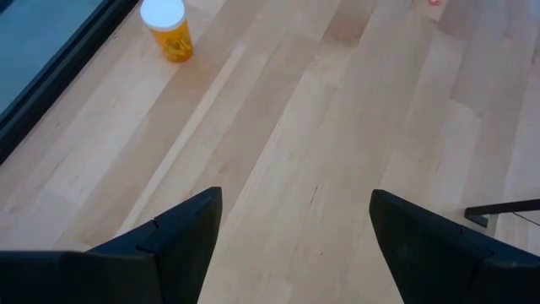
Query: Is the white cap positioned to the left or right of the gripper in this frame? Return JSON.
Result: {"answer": "left"}
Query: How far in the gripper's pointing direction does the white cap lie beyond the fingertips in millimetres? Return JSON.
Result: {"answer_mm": 221}
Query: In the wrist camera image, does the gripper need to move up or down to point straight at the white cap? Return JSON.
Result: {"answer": "up"}
